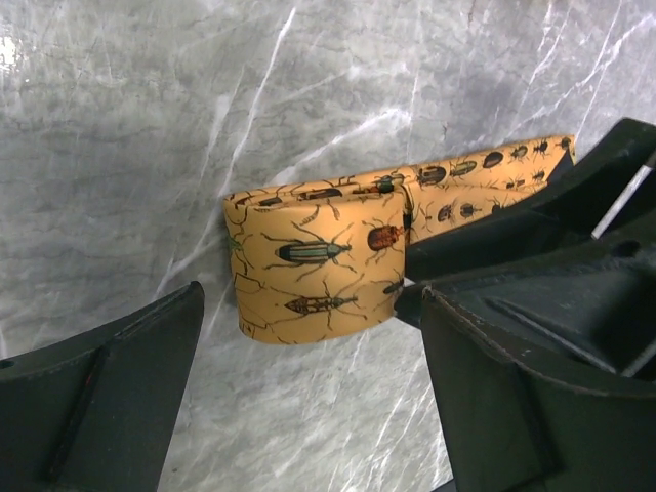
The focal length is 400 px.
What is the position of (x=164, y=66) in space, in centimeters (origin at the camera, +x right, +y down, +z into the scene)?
(-6.0, -6.7, 14.7)

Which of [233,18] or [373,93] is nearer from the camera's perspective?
[233,18]

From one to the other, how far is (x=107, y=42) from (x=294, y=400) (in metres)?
0.194

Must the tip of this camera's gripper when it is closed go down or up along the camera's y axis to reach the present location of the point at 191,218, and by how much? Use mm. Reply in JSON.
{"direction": "up", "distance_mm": 30}

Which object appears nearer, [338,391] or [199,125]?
[199,125]

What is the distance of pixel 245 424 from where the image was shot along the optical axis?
0.214m

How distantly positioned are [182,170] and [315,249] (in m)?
0.064

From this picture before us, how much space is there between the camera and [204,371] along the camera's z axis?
7.47 inches

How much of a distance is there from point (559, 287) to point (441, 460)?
293mm

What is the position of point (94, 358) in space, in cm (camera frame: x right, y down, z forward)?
(-4.8, 2.3, 8.3)

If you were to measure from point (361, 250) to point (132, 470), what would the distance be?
0.323ft

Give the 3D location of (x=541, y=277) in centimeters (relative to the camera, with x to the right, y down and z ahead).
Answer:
(7.5, 1.0, 13.9)

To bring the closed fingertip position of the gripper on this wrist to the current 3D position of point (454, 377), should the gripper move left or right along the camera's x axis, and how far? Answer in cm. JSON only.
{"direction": "right", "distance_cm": 4.1}

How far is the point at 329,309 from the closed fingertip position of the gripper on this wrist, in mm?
11

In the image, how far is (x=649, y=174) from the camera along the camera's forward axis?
163 millimetres

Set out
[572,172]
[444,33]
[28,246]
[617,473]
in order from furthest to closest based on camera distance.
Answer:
[444,33]
[572,172]
[28,246]
[617,473]

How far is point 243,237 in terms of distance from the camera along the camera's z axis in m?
0.154

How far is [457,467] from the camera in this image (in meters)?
0.107

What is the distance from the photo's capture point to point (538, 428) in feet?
0.217

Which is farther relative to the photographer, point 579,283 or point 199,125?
point 199,125

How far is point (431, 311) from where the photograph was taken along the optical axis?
5.36 inches

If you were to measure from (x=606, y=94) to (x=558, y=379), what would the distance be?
1.408 ft

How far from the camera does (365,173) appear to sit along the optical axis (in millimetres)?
218

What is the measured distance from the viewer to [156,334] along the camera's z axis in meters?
0.110

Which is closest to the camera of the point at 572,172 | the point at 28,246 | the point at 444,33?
the point at 28,246

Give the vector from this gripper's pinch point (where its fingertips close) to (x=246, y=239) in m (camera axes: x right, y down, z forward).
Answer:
(-0.025, -0.021, 0.004)

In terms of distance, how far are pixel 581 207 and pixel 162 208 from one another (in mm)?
177
